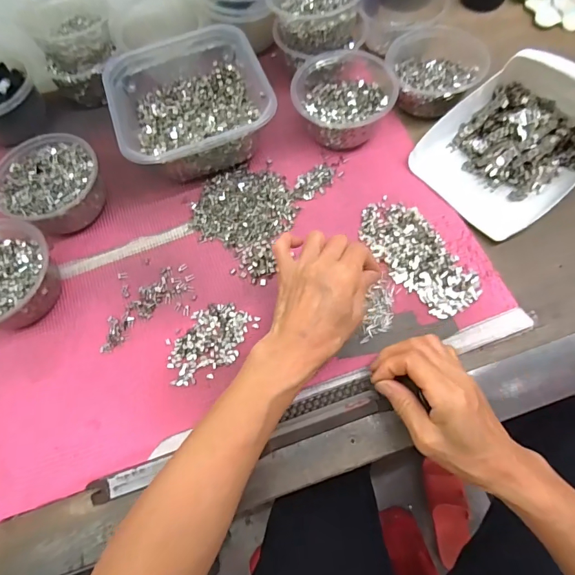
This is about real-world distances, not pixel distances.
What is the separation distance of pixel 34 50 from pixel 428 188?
0.511 m

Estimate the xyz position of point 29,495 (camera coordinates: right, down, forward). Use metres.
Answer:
(-0.226, 0.182, 0.348)

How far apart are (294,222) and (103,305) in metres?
0.226

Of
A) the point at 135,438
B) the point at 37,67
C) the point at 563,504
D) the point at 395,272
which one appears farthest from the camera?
the point at 37,67

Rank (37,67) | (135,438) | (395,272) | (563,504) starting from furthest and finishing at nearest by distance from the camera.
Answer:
(37,67), (395,272), (135,438), (563,504)

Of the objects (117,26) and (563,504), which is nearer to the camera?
(563,504)

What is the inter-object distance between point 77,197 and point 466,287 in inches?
16.22

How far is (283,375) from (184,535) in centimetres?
12.4

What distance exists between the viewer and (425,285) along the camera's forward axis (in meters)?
0.401

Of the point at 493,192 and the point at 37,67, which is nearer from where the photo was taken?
the point at 493,192

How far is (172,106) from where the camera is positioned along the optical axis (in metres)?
0.504

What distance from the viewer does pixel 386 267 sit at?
0.416 meters

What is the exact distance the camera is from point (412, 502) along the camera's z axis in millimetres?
959

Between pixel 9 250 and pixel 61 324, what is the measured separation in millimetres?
97

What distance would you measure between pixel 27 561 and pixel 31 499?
50 mm

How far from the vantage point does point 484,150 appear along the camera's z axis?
0.450 m

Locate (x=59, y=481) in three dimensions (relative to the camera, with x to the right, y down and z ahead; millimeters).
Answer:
(-203, 173, 354)

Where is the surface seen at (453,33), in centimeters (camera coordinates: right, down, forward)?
(20.3, -31.0, 48.6)

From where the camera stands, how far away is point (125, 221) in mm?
471

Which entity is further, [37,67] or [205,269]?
[37,67]

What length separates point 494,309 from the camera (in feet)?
1.280

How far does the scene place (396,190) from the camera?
452mm

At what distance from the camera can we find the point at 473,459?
0.949ft
